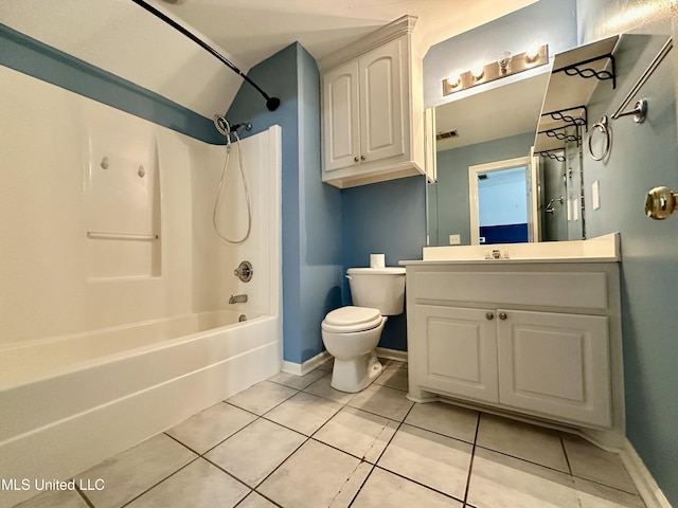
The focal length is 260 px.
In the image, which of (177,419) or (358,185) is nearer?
(177,419)

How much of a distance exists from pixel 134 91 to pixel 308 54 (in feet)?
4.17

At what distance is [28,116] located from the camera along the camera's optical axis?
1.37 metres

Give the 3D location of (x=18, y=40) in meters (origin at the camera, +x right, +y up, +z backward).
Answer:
(-1.70, 1.13, -1.38)

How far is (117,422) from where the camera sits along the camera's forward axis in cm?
106

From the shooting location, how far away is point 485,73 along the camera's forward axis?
1.72 metres

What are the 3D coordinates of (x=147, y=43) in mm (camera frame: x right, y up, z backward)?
(-1252, 1377, -1702)

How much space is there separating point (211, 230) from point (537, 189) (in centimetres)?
234

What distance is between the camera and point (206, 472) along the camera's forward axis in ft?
3.14

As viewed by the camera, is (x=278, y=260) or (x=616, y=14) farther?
(x=278, y=260)

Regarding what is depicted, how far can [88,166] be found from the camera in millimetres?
1583

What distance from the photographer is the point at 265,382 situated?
66.0 inches

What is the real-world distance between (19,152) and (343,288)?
209 cm

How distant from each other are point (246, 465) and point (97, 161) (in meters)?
1.91

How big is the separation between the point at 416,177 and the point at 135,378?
6.69ft

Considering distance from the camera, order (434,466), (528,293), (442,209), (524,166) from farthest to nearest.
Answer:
1. (442,209)
2. (524,166)
3. (528,293)
4. (434,466)

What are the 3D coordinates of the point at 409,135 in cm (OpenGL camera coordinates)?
(46, 77, -170)

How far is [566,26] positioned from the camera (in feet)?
5.04

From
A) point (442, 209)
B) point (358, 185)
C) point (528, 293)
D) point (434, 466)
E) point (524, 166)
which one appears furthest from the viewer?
point (358, 185)

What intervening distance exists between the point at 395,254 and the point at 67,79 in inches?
93.1

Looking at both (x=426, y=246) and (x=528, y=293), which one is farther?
(x=426, y=246)

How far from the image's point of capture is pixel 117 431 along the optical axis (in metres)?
1.06

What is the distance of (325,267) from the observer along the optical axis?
206 centimetres
